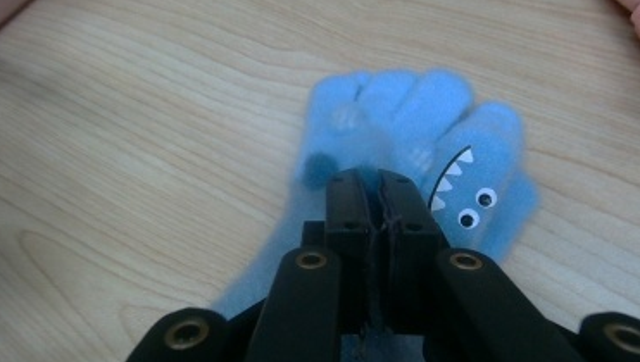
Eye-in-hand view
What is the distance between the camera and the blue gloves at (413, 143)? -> 113 millimetres
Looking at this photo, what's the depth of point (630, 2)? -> 150 millimetres
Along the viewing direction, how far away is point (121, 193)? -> 156 millimetres
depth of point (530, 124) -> 145 millimetres
